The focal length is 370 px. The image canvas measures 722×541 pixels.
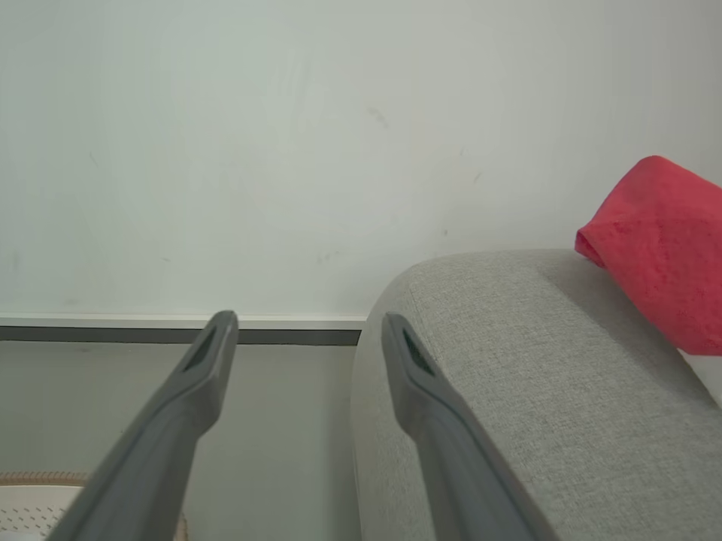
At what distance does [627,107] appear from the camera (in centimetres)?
56.8

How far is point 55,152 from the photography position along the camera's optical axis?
50.6 cm

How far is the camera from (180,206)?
572 millimetres

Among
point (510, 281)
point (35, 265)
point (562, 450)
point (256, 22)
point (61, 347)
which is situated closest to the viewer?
point (562, 450)

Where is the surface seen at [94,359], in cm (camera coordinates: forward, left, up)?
(65.0, 52.6, -17.4)

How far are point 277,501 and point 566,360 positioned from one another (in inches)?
16.52

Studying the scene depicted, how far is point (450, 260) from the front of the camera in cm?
39.0

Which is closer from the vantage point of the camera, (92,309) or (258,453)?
(258,453)

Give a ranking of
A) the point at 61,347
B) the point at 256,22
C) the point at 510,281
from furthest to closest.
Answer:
the point at 61,347 → the point at 256,22 → the point at 510,281

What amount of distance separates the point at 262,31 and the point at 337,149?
0.175 m

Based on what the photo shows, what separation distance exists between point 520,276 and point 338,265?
1.207 ft

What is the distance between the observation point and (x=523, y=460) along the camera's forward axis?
19.8 centimetres

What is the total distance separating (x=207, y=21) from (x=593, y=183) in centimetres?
60.5

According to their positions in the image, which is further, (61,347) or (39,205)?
(61,347)

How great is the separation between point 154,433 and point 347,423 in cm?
57.2

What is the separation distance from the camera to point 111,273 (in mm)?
618

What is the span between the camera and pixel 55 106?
0.478 m

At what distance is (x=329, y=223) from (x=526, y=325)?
15.60 inches

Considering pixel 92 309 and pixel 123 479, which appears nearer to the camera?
pixel 123 479

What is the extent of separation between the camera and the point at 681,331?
0.705 ft

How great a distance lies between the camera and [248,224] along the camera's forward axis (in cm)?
59.9

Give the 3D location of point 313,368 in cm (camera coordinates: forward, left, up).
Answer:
(69.2, 9.3, -18.8)

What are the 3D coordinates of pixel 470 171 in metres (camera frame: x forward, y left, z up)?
(0.595, -0.163, 0.150)
